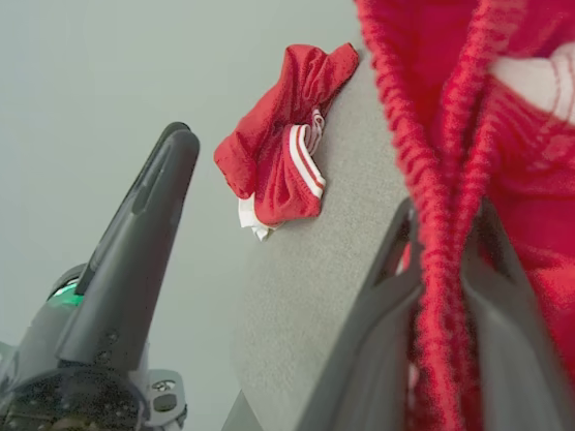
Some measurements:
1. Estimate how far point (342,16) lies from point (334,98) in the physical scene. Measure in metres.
approx 0.616 metres
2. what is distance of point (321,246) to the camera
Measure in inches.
Estimated at 14.6 inches.
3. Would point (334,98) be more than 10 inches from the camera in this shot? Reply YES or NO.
YES
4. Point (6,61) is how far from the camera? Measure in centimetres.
Depth: 87.5 centimetres.
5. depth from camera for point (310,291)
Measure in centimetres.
About 36.2 centimetres.
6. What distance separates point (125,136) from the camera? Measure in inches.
37.4 inches, roughly.
